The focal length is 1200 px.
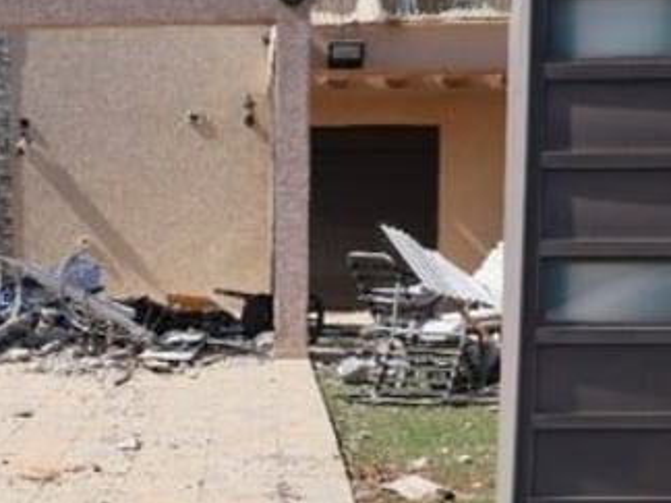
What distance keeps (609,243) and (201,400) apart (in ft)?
21.5

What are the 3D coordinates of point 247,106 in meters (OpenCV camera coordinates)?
(-1.20, -1.94, 16.26)

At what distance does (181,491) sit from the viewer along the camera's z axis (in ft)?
21.3

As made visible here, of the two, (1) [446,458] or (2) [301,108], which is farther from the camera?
(2) [301,108]

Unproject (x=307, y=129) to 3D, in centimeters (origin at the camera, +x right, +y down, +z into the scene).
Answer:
(-30, -123, 1235)

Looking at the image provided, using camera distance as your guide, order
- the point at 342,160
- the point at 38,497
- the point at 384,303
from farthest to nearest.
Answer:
the point at 342,160 → the point at 384,303 → the point at 38,497

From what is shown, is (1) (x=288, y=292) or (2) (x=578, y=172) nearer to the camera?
(2) (x=578, y=172)

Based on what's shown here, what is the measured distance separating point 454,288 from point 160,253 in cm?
718

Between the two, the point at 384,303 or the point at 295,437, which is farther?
the point at 384,303

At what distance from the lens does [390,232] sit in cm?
1007

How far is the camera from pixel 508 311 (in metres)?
3.59

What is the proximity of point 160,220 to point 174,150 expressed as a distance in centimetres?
97

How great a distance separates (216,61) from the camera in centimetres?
1629

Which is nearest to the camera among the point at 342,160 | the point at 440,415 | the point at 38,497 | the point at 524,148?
the point at 524,148

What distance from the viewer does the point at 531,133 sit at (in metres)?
3.46

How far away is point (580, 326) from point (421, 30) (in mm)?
12269

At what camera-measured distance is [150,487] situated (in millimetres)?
6572

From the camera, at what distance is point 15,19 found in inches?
476

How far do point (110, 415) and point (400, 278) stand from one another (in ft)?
10.3

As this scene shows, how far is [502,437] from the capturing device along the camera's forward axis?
3.67 m

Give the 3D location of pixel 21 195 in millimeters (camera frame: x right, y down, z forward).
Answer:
(-4296, -778, 16115)

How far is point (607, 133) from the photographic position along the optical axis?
3.50m

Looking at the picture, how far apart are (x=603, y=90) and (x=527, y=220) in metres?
0.41
